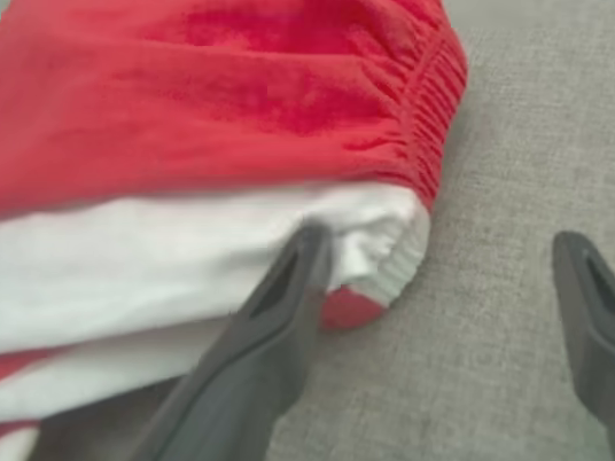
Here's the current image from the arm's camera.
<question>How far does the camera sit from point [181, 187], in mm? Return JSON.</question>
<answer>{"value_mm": 112}</answer>
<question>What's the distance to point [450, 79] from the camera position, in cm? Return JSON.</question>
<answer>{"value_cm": 14.1}</answer>
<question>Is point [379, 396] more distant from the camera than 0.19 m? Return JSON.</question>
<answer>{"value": false}</answer>
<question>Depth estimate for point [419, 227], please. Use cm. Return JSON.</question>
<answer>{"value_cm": 11.6}</answer>
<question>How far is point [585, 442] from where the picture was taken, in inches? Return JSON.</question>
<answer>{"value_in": 3.5}</answer>
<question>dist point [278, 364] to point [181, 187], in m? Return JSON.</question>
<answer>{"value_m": 0.043}</answer>
